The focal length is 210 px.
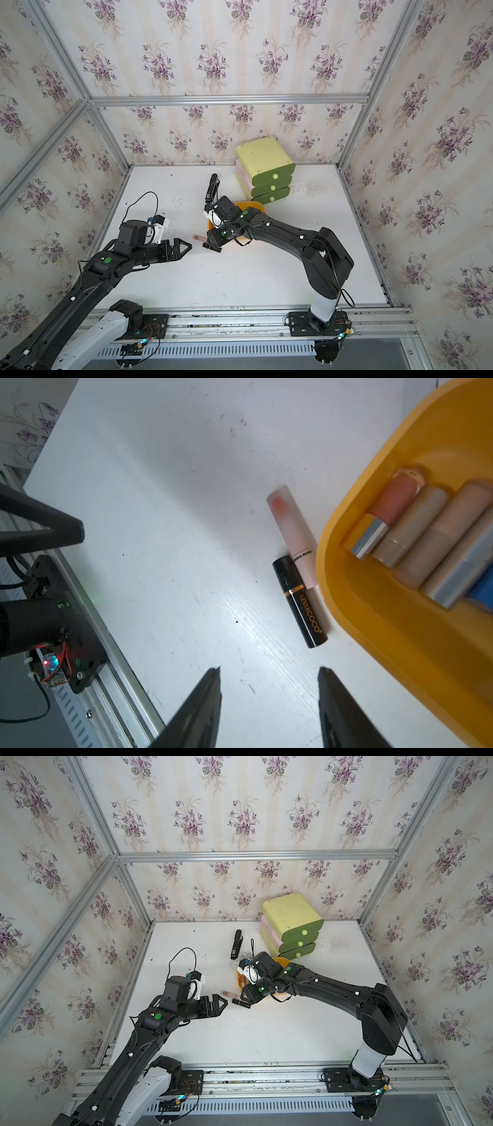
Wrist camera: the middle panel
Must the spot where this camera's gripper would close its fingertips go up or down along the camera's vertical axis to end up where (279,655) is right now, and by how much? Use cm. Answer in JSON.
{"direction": "down", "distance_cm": 3.5}

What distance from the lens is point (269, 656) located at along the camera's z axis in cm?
20.6

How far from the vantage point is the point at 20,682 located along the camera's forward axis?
37.4cm

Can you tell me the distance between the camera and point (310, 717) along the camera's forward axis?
18.8cm

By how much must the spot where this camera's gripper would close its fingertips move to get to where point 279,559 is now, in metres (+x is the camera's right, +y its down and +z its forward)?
(0.022, -0.053, 0.095)

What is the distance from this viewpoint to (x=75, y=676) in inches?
12.02

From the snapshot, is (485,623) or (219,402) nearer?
(485,623)

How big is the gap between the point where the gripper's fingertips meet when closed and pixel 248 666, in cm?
13.0

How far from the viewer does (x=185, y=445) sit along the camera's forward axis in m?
0.258

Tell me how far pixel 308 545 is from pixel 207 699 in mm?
142

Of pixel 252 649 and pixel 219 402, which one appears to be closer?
pixel 252 649

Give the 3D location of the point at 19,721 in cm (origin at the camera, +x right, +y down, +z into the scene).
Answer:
(-35.7, 23.5, 36.8)

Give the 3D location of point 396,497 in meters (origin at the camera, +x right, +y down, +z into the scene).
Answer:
(0.115, -0.047, 0.149)

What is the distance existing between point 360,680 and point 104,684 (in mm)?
317

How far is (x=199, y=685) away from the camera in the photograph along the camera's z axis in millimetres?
84

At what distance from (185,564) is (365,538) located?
19.1cm

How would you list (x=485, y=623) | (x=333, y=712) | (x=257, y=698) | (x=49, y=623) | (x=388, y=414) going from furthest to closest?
(x=49, y=623) → (x=257, y=698) → (x=388, y=414) → (x=485, y=623) → (x=333, y=712)

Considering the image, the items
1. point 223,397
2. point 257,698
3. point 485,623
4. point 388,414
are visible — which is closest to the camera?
point 485,623

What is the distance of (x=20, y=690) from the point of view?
1.219ft

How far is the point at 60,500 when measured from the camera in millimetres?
353

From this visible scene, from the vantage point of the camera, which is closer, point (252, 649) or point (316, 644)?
point (316, 644)

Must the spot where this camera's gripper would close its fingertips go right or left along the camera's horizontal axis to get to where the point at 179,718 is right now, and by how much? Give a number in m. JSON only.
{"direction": "left", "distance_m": 0.031}

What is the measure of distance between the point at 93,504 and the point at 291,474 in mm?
290

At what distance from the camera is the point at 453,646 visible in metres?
0.145

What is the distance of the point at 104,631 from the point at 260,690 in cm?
23.1

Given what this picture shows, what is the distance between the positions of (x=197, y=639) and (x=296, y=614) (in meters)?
0.122

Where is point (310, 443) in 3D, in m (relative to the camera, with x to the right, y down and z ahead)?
(0.063, -0.109, 0.197)
